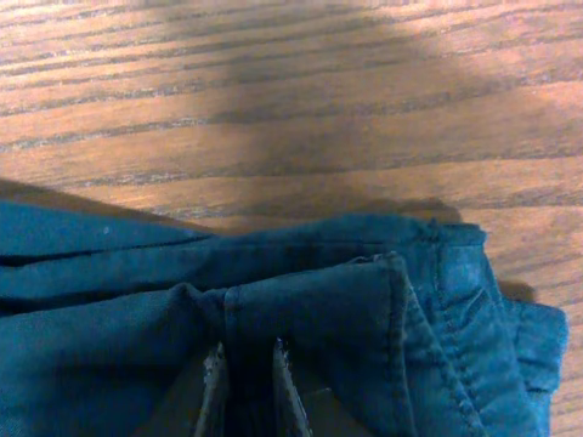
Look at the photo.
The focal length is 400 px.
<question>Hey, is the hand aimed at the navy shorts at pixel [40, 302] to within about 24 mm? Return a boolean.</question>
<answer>false</answer>
